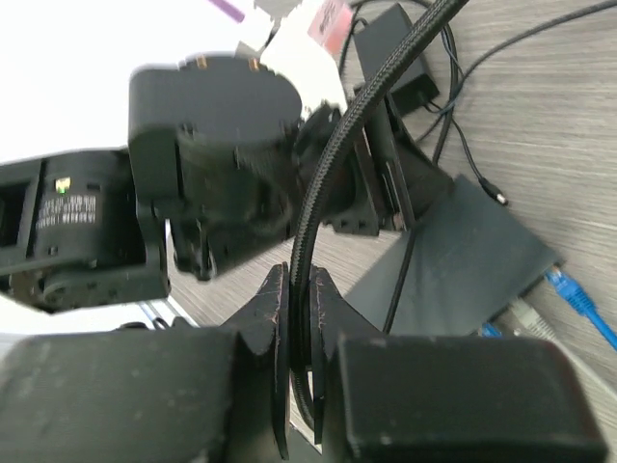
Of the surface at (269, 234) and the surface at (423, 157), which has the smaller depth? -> surface at (269, 234)
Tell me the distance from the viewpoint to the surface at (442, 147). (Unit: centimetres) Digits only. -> 35.0
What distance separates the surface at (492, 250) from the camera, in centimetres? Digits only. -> 29.1
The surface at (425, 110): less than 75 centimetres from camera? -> Yes
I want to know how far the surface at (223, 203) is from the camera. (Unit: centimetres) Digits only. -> 16.8
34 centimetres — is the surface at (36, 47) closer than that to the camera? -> No
